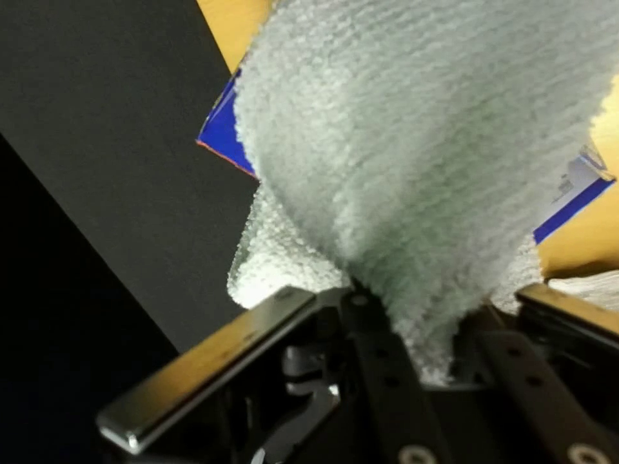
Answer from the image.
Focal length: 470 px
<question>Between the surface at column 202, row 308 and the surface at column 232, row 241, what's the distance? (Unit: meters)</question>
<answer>The distance is about 0.527 m.</answer>
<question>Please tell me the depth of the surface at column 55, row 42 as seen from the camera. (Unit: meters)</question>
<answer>I'd say 1.515 m.</answer>
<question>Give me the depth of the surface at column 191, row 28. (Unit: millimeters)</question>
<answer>Somewhere near 1418 mm.</answer>
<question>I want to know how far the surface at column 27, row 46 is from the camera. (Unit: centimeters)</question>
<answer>Roughly 154.3 cm.</answer>
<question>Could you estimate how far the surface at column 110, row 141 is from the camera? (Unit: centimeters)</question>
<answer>Depth: 172.1 cm.</answer>
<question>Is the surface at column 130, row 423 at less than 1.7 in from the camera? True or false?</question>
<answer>False.</answer>
